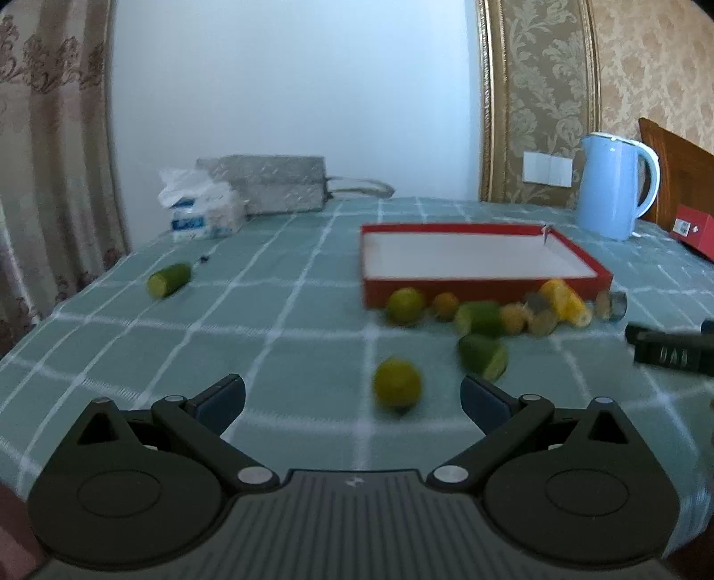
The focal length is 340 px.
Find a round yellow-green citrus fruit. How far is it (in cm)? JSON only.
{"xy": [396, 383], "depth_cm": 21.1}
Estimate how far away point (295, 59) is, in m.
0.784
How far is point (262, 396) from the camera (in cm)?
23.3
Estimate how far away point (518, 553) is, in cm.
3.7
